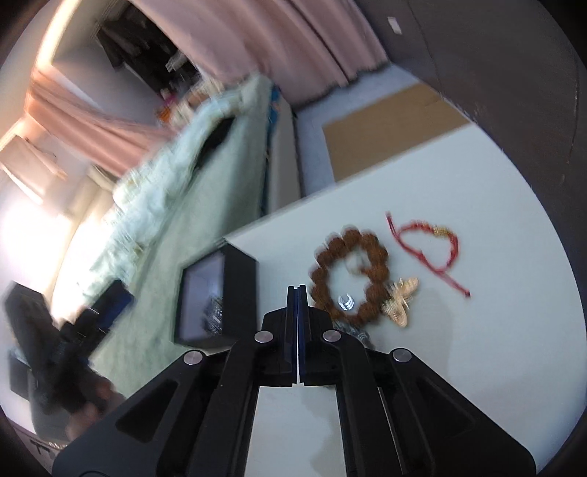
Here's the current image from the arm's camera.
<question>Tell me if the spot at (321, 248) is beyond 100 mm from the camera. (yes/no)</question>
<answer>yes</answer>
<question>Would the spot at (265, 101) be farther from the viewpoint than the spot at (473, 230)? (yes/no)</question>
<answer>yes</answer>
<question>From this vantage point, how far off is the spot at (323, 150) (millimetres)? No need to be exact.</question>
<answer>1129</answer>
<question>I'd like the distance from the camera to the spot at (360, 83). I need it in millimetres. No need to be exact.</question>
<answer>1276</answer>
